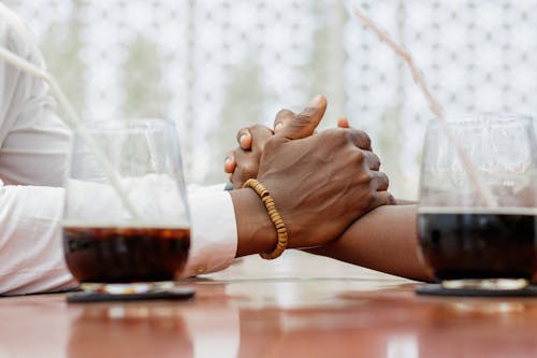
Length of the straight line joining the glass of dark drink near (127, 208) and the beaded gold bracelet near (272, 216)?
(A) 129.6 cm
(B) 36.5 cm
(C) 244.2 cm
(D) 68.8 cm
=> (B) 36.5 cm
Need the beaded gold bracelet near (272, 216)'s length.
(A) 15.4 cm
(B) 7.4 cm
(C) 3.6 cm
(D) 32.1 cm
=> (B) 7.4 cm
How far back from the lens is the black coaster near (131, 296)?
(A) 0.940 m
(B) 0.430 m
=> (A) 0.940 m
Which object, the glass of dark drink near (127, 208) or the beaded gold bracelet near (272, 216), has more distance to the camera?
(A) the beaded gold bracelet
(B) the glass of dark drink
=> (A) the beaded gold bracelet
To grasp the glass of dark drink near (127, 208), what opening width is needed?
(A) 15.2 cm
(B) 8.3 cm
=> (B) 8.3 cm
